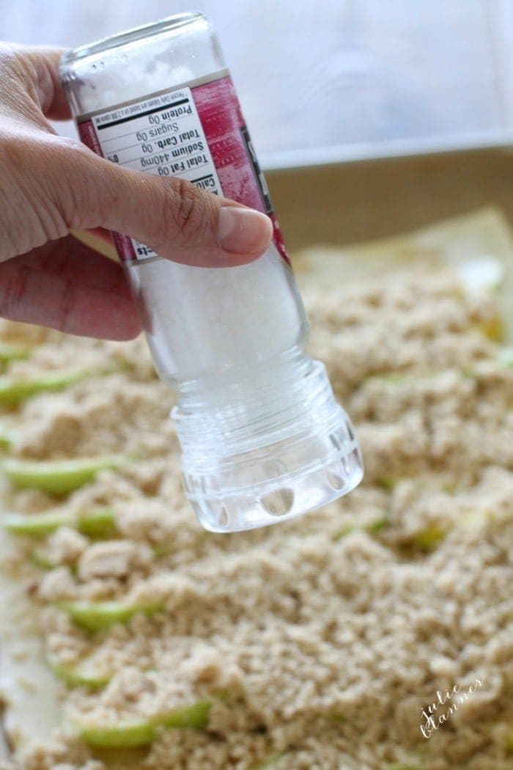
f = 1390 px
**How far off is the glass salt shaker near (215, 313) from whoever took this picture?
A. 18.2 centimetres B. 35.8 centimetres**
B

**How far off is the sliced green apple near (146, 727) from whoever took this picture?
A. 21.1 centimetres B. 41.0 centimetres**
B

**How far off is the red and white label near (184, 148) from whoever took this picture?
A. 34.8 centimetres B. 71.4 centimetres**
A

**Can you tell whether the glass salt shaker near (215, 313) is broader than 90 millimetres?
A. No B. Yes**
A

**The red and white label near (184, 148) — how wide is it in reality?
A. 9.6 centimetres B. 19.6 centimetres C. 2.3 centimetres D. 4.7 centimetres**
D

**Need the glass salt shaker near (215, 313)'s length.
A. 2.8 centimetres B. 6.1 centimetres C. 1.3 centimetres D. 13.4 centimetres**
D

